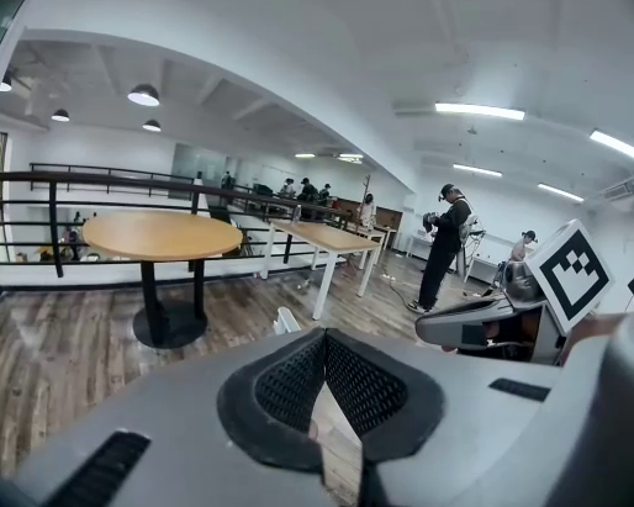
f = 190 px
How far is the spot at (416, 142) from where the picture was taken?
13.7 ft
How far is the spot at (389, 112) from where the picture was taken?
10.1 ft
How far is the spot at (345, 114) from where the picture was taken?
7.9 ft
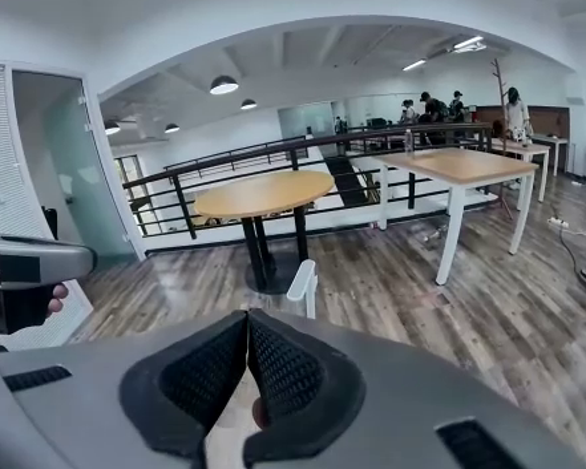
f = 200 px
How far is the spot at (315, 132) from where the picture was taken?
24.4 ft
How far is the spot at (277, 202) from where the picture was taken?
3.4 ft
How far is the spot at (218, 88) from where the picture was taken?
9.0 ft
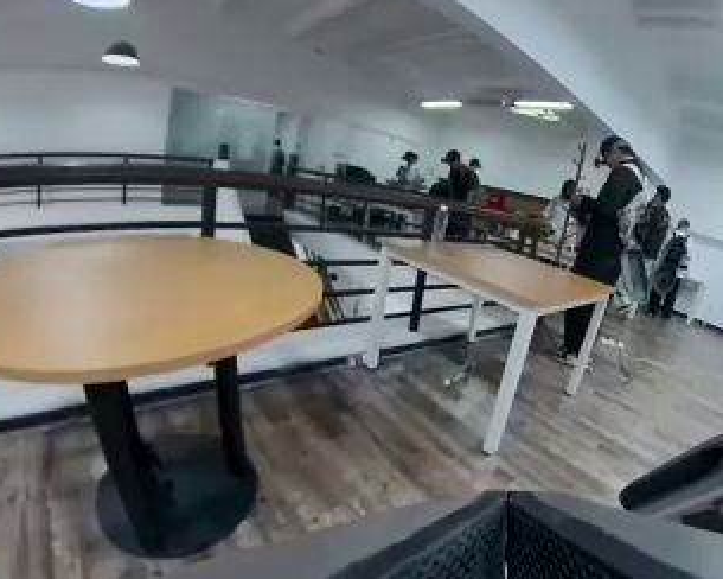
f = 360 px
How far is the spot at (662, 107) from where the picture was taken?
11.6 ft
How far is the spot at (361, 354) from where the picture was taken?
7.0 ft
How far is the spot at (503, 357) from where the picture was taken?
7.8 ft
